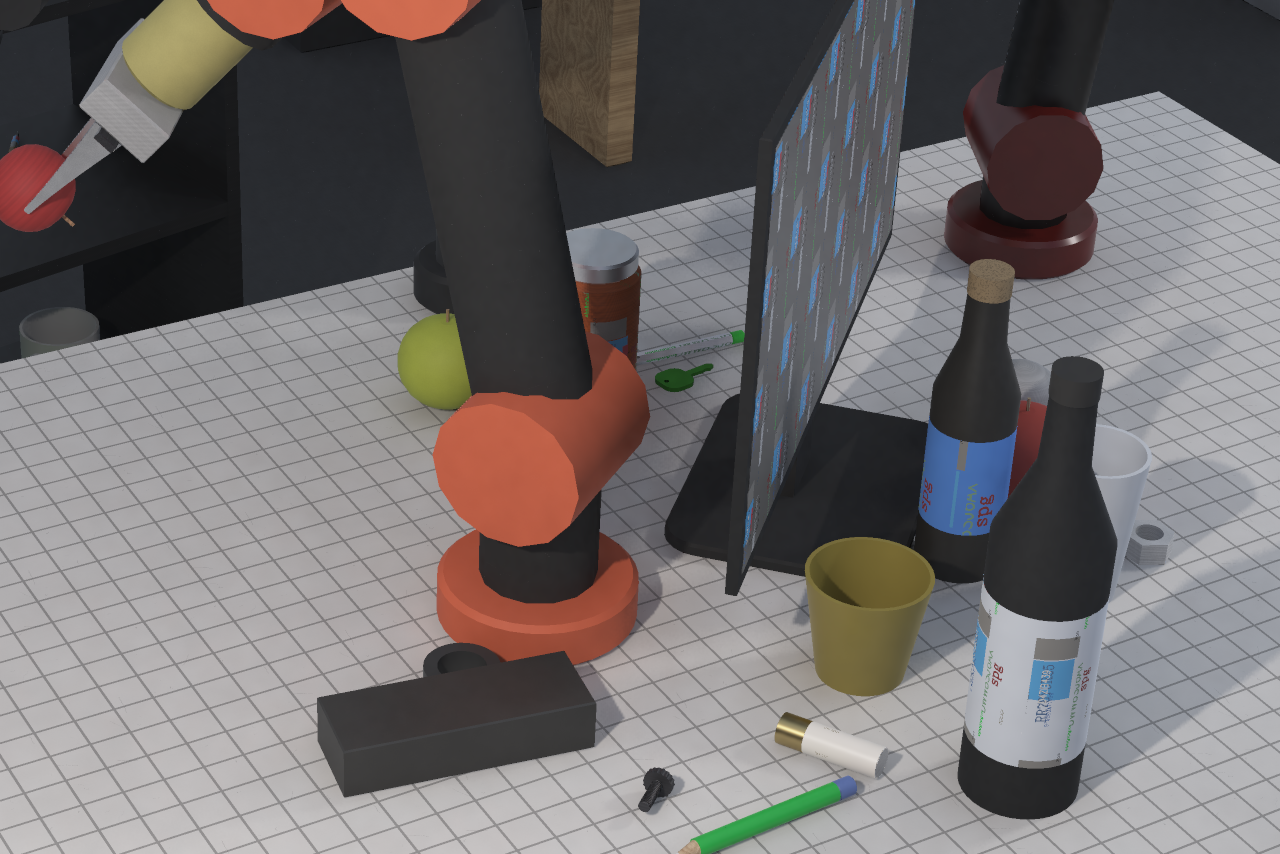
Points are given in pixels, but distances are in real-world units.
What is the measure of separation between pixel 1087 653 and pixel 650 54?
294.7cm

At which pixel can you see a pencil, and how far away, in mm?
(690,347), 2258 mm

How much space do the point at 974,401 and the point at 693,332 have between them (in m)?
0.403

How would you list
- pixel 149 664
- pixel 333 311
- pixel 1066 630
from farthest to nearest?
pixel 333 311, pixel 149 664, pixel 1066 630

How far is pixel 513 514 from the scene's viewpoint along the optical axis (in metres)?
1.852

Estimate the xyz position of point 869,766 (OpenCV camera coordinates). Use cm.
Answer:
(14.3, 21.2, 181.1)

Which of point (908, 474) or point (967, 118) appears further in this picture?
point (967, 118)

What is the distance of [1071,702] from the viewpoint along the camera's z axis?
1753 millimetres

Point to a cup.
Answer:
(865, 612)

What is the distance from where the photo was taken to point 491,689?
1822mm

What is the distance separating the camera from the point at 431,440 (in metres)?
2.137

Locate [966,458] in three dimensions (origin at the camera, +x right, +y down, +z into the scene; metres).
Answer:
(0.220, 0.021, 1.958)

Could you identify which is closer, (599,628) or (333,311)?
(599,628)

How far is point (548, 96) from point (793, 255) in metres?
2.557

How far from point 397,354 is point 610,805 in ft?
1.646

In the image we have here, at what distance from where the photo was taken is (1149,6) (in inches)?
190.71

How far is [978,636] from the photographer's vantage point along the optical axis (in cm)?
176.2

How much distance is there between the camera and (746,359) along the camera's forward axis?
175.5cm

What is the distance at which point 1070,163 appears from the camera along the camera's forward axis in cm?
234.8
